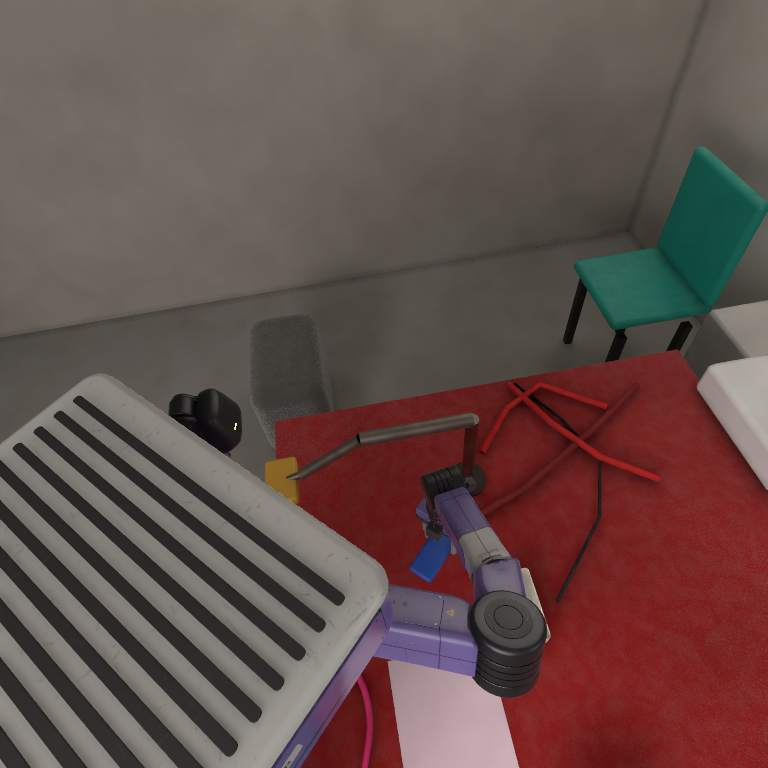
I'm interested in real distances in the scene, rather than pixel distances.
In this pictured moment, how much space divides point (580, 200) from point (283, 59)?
6.251 ft

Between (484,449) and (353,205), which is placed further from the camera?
(353,205)

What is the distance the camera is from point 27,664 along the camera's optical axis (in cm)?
47.1

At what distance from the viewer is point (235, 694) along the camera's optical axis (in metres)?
0.441

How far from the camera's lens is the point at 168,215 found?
285.1 cm

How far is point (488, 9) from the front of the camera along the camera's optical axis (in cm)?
233.7

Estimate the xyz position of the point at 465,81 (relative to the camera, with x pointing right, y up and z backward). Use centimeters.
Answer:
(40.2, 149.2, -255.9)

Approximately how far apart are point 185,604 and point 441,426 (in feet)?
3.026

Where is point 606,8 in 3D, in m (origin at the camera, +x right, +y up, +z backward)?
(1.033, 1.744, -2.410)

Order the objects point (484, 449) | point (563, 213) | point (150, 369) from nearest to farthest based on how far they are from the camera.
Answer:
point (484, 449)
point (150, 369)
point (563, 213)

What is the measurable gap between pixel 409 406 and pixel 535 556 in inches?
25.24

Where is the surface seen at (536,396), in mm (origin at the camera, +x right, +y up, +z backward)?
(532, -44, -1810)

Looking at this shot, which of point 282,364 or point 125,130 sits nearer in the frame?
point 282,364

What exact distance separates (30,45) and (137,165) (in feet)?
1.951

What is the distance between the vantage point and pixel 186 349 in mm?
3106

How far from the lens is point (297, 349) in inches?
93.39

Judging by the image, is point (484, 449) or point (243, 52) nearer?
point (484, 449)

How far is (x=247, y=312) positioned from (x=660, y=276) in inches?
90.59

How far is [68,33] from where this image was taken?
2.161 meters

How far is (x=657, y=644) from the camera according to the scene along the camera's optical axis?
1.309 metres

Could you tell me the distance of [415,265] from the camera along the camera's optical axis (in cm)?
339.3

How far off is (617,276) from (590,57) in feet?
3.748

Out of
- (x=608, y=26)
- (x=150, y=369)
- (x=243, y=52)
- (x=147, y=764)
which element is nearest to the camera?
(x=147, y=764)
